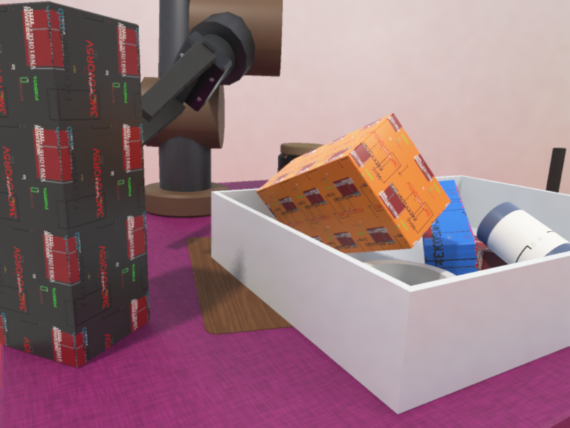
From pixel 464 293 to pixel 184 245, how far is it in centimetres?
36.5

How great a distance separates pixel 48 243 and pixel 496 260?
0.419 m

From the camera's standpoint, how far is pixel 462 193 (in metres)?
0.685

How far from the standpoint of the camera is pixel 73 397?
0.872ft

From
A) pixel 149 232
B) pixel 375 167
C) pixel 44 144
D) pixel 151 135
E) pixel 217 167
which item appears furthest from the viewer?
pixel 217 167

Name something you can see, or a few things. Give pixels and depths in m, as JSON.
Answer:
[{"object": "box", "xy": [451, 237], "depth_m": 0.436}]

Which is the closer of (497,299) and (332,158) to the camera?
(497,299)

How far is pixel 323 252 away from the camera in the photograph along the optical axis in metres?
0.313

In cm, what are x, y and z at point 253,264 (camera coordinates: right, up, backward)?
(-2.9, -4.6, -41.6)

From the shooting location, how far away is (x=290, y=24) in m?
2.596

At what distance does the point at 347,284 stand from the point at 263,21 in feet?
1.309

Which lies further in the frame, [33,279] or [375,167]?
[375,167]

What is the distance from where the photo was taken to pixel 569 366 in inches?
12.51

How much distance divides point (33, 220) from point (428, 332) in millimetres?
246

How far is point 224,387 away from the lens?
0.919ft

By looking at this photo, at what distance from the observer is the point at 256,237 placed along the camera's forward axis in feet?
1.331

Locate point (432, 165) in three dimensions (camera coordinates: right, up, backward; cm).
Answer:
(92.0, 29.9, -283.3)

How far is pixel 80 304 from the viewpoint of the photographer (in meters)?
0.289
